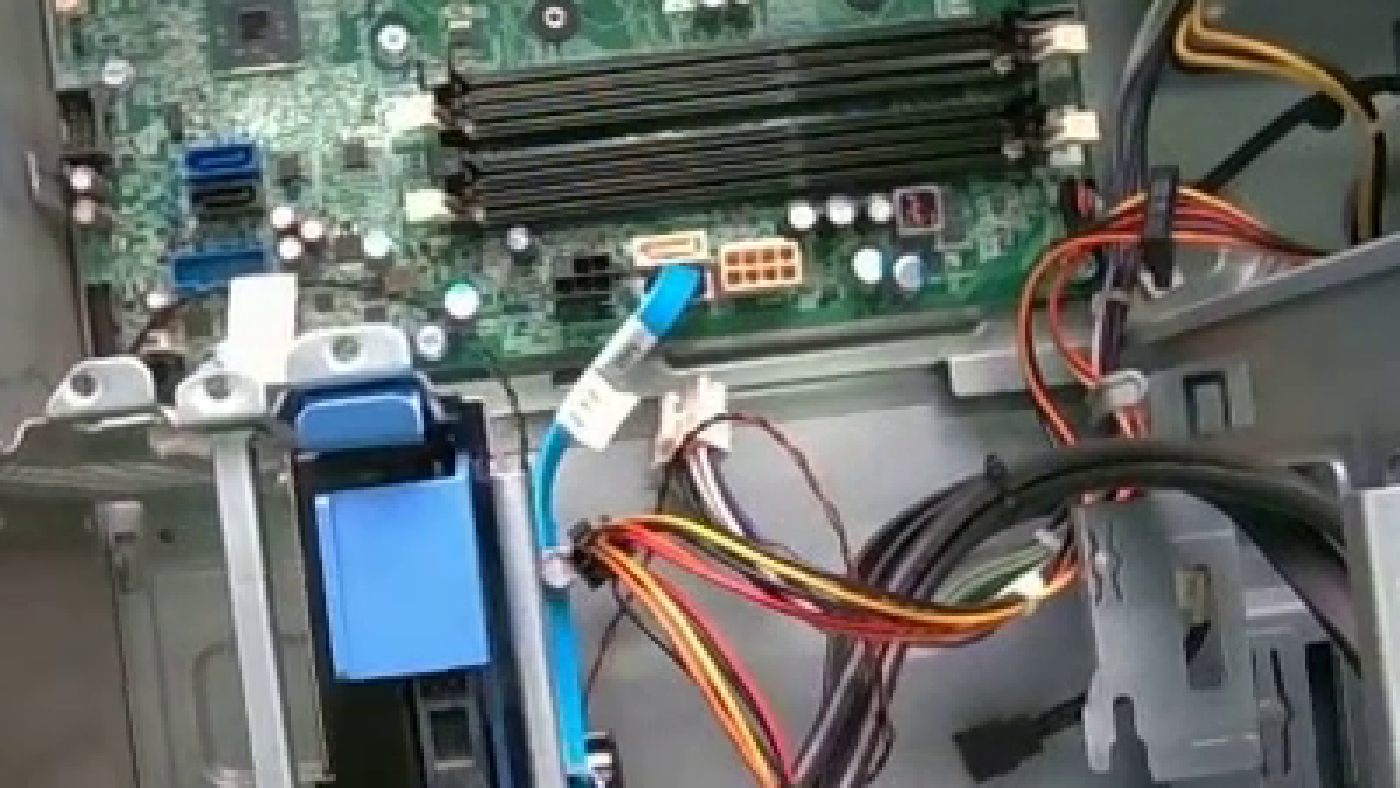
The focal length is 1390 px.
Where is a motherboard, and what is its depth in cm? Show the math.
Position in the image: (463, 8)
Endpoints: (54, 24), (1065, 24)
Apparent size = 1065 - 54 = 1011 px
Actual size ~ 23.8 cm
Depth = focal length * actual size / apparent size = 1390 * 23.8 / 1011 = 32.7 cm
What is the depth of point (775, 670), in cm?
34.0
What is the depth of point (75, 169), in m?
0.324
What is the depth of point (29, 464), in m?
0.212
